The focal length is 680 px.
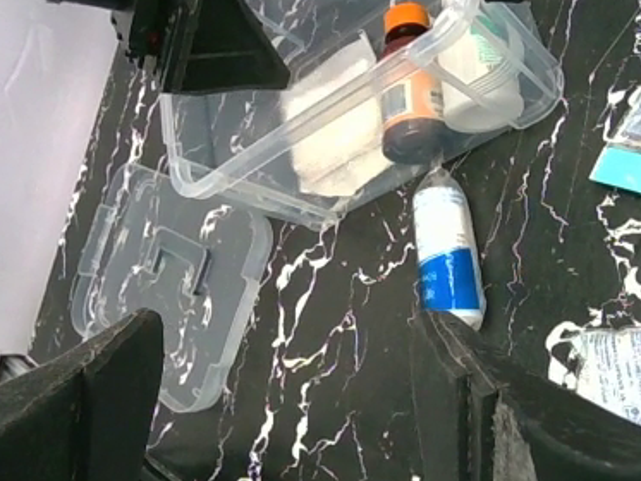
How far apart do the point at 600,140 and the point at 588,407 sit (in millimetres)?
316

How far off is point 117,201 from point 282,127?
14.65 inches

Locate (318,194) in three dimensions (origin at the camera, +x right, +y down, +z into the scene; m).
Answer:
(-0.001, -0.029, 0.436)

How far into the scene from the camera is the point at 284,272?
0.511 meters

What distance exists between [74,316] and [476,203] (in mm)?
458

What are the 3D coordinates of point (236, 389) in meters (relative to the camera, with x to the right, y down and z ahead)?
(-0.065, 0.114, 0.520)

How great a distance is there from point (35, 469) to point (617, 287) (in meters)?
0.328

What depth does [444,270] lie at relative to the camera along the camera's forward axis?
38.3cm

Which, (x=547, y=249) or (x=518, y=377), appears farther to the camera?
(x=547, y=249)

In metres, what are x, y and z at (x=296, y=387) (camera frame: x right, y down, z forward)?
(-0.017, 0.104, 0.480)

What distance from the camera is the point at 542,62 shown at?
36.7 cm

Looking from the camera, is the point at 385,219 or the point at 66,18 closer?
the point at 385,219

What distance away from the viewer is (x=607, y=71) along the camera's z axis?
37.5cm

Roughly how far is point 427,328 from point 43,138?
2.331 feet

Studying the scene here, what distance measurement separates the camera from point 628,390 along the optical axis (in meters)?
0.322

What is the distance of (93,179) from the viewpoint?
28.73 inches

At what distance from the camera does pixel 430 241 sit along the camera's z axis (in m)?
0.393

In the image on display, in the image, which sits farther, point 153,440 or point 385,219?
point 153,440

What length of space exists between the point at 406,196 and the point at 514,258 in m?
0.090

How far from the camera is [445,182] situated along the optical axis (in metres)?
0.403

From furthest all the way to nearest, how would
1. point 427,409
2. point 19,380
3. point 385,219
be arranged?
point 385,219, point 427,409, point 19,380

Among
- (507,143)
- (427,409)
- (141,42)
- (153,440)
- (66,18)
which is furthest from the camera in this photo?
(66,18)

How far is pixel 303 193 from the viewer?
1.397 ft
